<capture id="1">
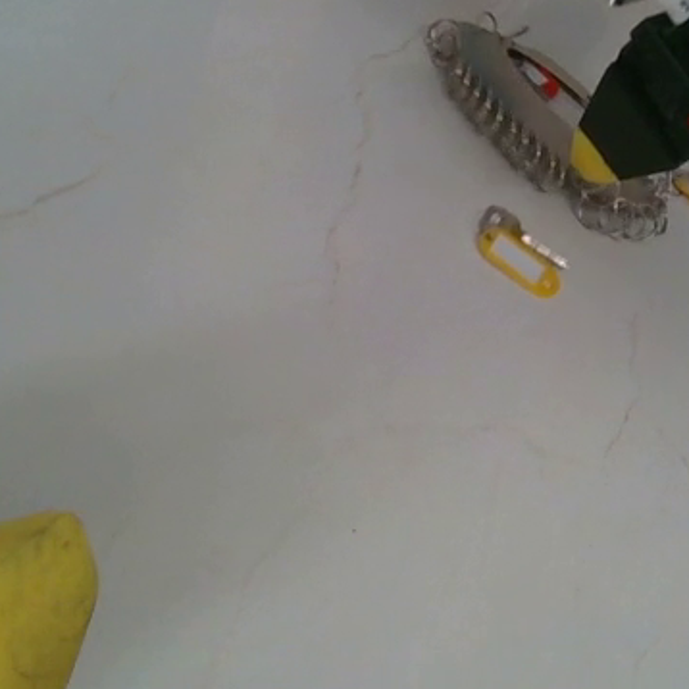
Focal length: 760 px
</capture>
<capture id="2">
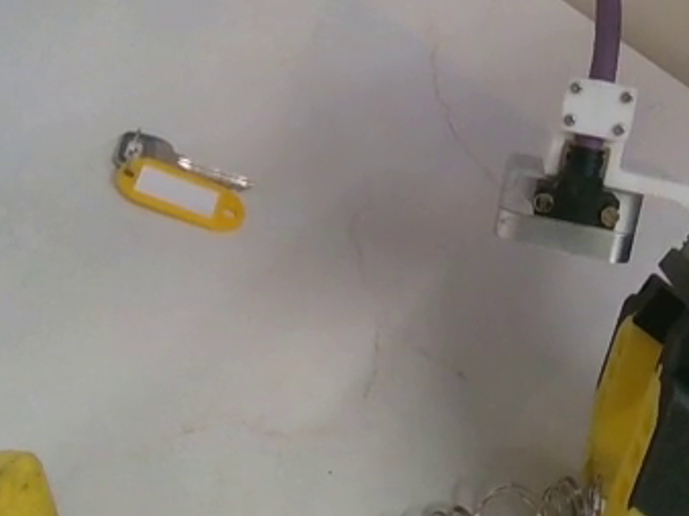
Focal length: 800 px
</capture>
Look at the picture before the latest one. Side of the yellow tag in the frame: right.
